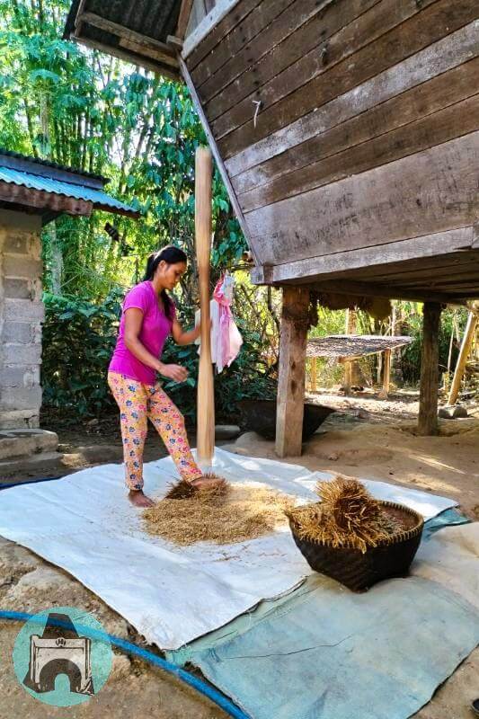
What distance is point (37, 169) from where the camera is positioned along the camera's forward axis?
17.9 ft

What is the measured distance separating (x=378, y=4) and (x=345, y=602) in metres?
3.16

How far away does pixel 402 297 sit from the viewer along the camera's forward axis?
5422 mm

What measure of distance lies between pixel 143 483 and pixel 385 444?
255cm

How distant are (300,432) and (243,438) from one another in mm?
794

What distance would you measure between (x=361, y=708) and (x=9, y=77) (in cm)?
1176

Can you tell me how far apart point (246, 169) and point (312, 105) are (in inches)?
34.1

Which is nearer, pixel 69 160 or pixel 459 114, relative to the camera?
pixel 459 114

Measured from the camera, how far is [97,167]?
1190cm

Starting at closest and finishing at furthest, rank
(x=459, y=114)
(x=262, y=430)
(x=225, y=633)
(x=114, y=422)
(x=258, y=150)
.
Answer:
1. (x=225, y=633)
2. (x=459, y=114)
3. (x=258, y=150)
4. (x=262, y=430)
5. (x=114, y=422)

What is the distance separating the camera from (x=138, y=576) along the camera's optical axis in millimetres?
2191

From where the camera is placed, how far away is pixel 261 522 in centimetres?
286

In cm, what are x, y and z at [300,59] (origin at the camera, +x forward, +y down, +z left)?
(346, -206, -42)

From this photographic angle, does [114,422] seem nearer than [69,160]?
Yes

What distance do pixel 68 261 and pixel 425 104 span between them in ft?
34.1

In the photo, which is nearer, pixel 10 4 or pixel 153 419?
pixel 153 419

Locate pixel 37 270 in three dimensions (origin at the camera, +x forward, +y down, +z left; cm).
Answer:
(505, -89, 202)

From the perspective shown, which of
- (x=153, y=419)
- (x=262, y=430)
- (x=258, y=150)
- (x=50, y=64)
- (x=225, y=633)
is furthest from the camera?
(x=50, y=64)

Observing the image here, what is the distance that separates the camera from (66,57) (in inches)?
416

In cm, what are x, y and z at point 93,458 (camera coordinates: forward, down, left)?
(473, 93, 137)

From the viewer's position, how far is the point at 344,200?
3.50m

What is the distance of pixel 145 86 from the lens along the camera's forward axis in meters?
7.53

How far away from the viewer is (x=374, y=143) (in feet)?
10.4
